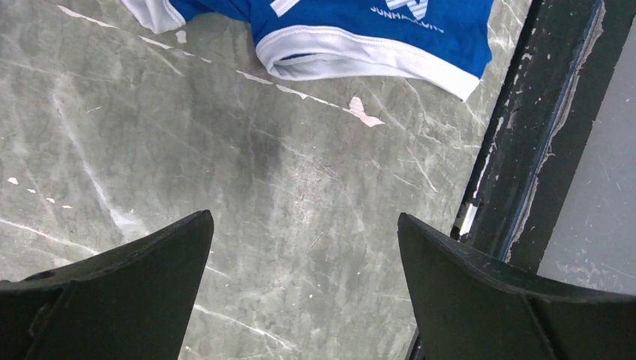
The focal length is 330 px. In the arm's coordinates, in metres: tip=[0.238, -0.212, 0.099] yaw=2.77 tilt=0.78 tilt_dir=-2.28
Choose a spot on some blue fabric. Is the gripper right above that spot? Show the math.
Blue fabric: at (449, 34)
Going straight down, the gripper lands at: (270, 186)
Error right in the image ≈ 0.139 m
Error up in the image ≈ 0.115 m
Image right, in the arm's axes = (cos(yaw), sin(yaw)) = (cos(2.77), sin(2.77)) = (-0.932, 0.363)
Image up, in the arm's axes = (-sin(yaw), cos(yaw)) = (-0.363, -0.932)
Move = error right × image right + error up × image up = 0.139 × (-0.932, 0.363) + 0.115 × (-0.363, -0.932) = (-0.171, -0.057) m
Goal = tip + move = (0.238, -0.212) + (-0.171, -0.057) = (0.067, -0.269) m
Distance to move = √((-0.171)² + (-0.057)²) = 0.180 m
Lined up (within 0.02 m)? 0.180 ≥ 0.02, so no
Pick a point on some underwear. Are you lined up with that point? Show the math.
Underwear: at (323, 39)
Going straight down, the gripper lands at: (270, 186)
Error right in the image ≈ 0.033 m
Error up in the image ≈ 0.100 m
Image right, in the arm's axes = (cos(yaw), sin(yaw)) = (cos(2.77), sin(2.77)) = (-0.932, 0.363)
Image up, in the arm's axes = (-sin(yaw), cos(yaw)) = (-0.363, -0.932)
Move = error right × image right + error up × image up = 0.033 × (-0.932, 0.363) + 0.100 × (-0.363, -0.932) = (-0.067, -0.081) m
Goal = tip + move = (0.238, -0.212) + (-0.067, -0.081) = (0.171, -0.293) m
Distance to move = √((-0.067)² + (-0.081)²) = 0.105 m
Lined up (within 0.02 m)? 0.105 ≥ 0.02, so no
